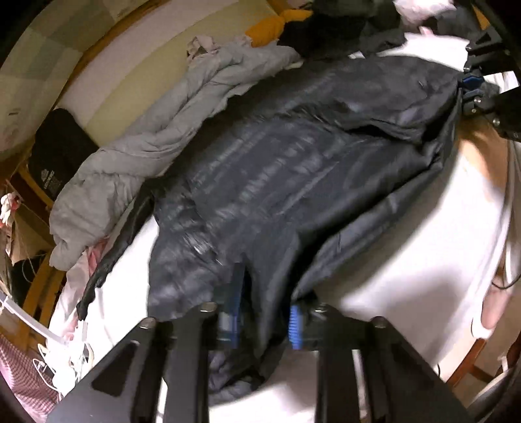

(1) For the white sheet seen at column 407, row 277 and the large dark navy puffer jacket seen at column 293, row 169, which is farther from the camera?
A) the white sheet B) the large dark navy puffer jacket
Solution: B
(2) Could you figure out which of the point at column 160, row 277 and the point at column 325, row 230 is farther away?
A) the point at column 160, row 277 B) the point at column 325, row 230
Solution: A
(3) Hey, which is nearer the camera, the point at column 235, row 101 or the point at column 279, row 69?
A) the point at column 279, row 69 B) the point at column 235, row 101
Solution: B
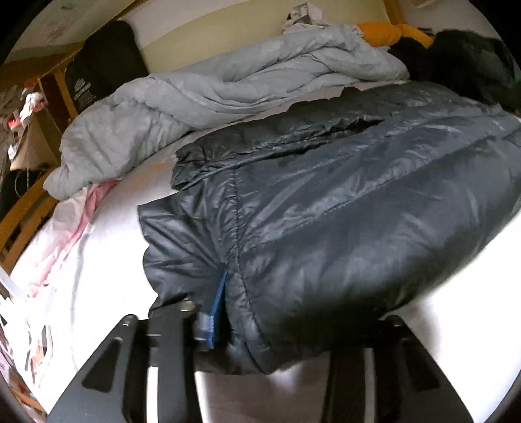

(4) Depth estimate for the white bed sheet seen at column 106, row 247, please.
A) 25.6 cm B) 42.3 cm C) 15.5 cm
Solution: A
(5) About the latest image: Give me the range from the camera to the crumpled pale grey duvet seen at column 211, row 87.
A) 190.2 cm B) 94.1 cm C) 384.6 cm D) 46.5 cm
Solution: D
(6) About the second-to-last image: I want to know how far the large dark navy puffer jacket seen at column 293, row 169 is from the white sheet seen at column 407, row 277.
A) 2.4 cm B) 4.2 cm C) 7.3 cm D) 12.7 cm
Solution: D
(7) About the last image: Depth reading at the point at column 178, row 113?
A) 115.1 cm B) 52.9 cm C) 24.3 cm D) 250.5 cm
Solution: B
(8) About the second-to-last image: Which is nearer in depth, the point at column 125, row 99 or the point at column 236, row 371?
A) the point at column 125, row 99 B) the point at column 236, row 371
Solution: B
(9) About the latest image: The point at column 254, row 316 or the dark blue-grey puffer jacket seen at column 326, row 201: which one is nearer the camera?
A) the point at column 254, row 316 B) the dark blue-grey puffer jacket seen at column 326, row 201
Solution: A
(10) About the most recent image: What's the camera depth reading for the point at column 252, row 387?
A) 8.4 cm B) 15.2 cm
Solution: A
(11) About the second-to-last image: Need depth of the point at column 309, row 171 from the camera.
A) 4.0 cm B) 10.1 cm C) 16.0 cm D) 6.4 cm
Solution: C
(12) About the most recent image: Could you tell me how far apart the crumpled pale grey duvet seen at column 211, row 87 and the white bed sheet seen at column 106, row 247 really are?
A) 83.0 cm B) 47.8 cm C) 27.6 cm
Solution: B
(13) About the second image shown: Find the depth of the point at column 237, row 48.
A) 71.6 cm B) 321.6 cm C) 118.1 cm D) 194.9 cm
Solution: A
